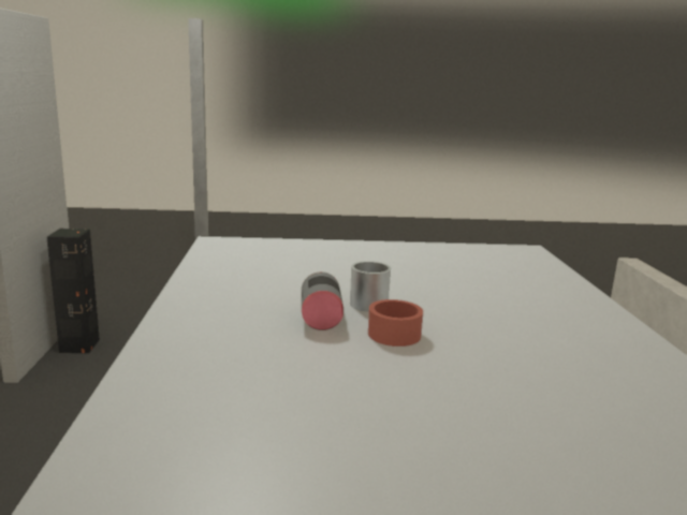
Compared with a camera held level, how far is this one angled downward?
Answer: around 17°
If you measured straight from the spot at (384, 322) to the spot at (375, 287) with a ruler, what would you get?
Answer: around 0.142 meters
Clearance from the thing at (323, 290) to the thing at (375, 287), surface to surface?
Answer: around 0.026 meters
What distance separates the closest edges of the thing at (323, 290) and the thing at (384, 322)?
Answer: around 0.043 meters
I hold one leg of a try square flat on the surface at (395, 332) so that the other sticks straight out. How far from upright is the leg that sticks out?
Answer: around 90°
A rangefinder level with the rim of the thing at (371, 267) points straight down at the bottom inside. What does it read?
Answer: around 0.075 meters
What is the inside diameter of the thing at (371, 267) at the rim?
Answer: around 0.067 meters
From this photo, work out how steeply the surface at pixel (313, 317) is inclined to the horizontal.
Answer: around 90°
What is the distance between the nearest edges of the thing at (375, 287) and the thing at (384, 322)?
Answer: around 0.058 meters
